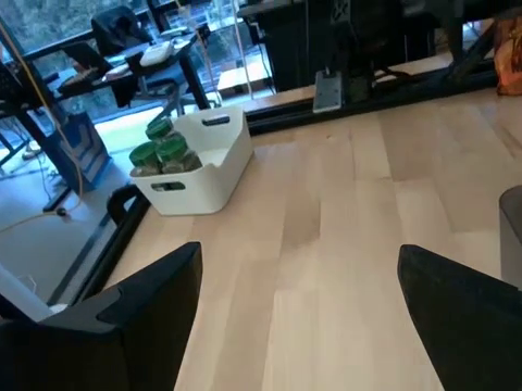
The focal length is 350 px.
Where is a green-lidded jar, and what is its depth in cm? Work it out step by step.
Pixel: (144, 159)
Edges: (144, 144), (146, 175)
Size in pixels = sqrt((146 - 144)^2 + (175 - 144)^2) = 31 px
True size: about 4.6 cm
Depth = focal length * true size / size in pixels = 350 * 4.6 / 31 = 51.9 cm
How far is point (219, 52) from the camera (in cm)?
328.8
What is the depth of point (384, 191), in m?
0.449
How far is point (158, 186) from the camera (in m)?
0.509
